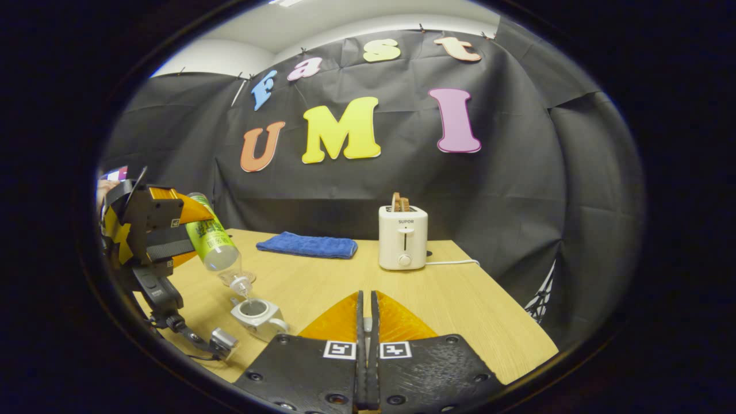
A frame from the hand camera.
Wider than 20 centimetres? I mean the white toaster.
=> No
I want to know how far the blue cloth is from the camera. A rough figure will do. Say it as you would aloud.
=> Fifty-nine centimetres
